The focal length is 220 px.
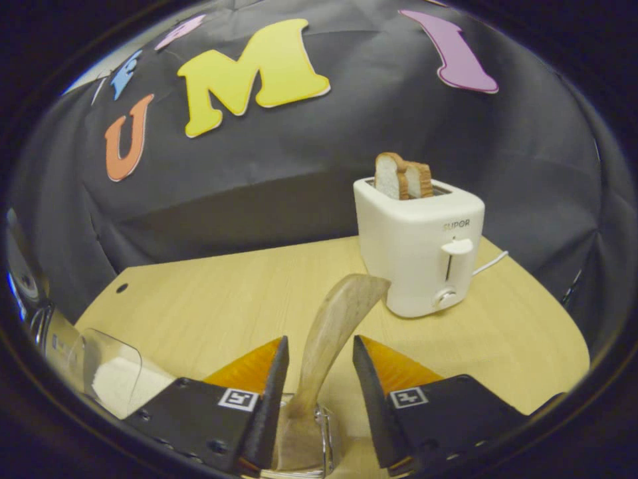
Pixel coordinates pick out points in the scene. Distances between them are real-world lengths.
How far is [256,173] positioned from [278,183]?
0.178ft

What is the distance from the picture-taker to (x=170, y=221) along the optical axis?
0.507 metres

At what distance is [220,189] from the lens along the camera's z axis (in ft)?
1.435

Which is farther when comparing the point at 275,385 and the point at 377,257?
the point at 377,257

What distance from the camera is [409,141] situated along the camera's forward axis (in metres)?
0.329

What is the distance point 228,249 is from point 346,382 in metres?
0.473

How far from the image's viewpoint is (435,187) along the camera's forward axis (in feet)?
0.804

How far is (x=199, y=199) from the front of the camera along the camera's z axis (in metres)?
0.456

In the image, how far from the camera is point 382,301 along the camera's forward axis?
0.935 feet

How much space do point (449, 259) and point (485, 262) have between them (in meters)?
0.190

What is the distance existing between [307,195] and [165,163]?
15.90 inches

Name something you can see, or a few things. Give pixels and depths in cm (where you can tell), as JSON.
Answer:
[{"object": "holder", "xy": [328, 432]}, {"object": "spoon", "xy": [328, 339], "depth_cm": 10.2}]

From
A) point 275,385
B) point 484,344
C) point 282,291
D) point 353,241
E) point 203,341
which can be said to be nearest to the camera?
point 275,385

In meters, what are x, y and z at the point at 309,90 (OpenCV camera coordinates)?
(-0.018, -0.312, 0.302)

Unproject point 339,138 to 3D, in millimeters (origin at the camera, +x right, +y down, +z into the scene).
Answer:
(36, -209, 346)

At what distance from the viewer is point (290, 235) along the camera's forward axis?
0.490 m

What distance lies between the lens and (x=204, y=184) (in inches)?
17.17

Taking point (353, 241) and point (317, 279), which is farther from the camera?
point (353, 241)
